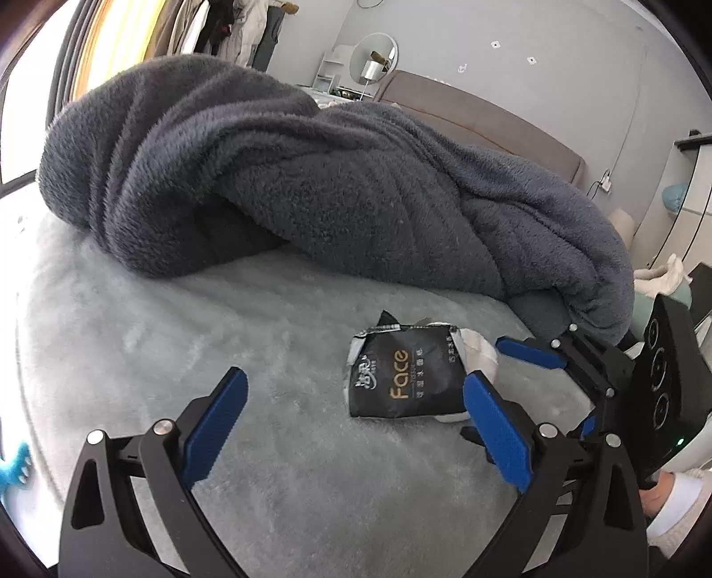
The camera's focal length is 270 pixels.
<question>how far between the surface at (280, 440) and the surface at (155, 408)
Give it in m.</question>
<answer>0.072 metres.</answer>
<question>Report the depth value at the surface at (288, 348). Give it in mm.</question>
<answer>183 millimetres.</answer>
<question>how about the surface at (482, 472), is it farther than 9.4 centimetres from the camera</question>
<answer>Yep.</answer>
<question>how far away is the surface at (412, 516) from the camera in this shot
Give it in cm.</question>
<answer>10.6 centimetres.</answer>
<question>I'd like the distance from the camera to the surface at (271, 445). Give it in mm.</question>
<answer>121 millimetres.</answer>
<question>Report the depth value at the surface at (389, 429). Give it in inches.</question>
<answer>6.0 inches.</answer>
